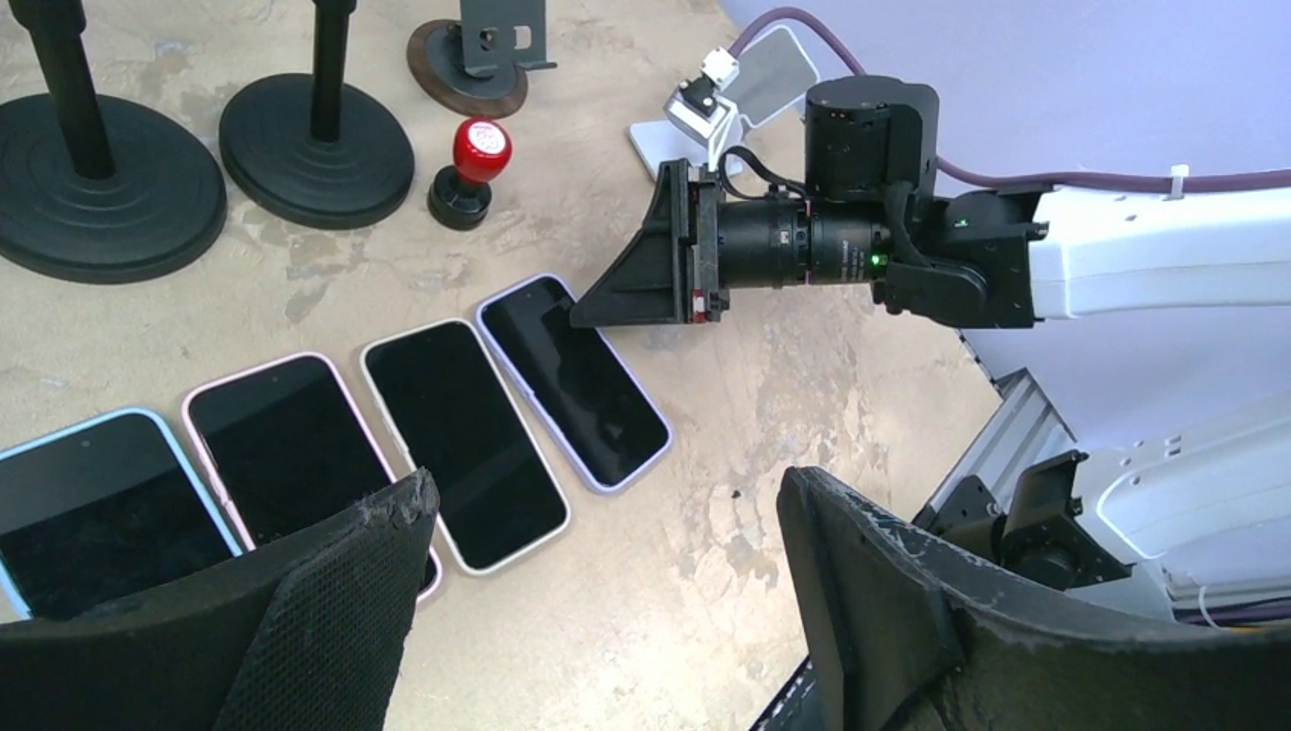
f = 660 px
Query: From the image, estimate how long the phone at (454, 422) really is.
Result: About 148 millimetres
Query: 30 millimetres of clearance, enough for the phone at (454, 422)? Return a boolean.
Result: False
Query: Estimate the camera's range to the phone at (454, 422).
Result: About 388 millimetres
